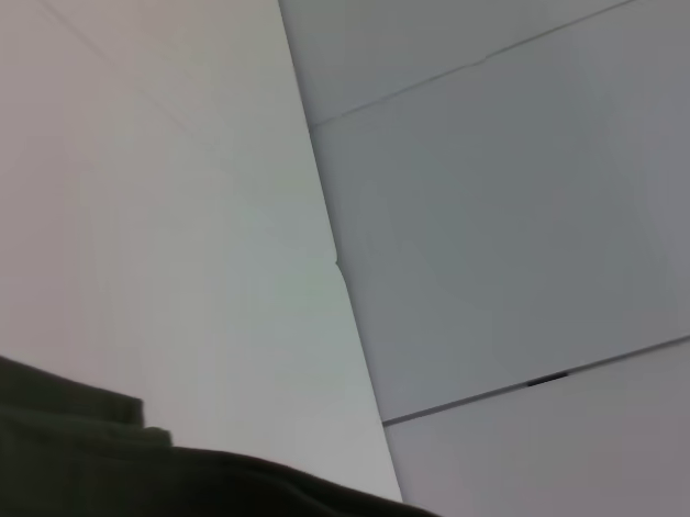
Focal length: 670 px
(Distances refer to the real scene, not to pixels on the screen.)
Pixel (x=36, y=31) and pixel (x=281, y=19) sit about 0.589 meters from each other.
The camera is separated from pixel (x=637, y=164) by 0.673 meters.
The image puts pixel (x=28, y=373) at a depth of 0.231 meters.
Pixel (x=565, y=199) lies at roughly 0.687 meters from the camera.
The Euclidean distance from pixel (x=381, y=206) to pixel (x=565, y=199) measures 0.193 meters.
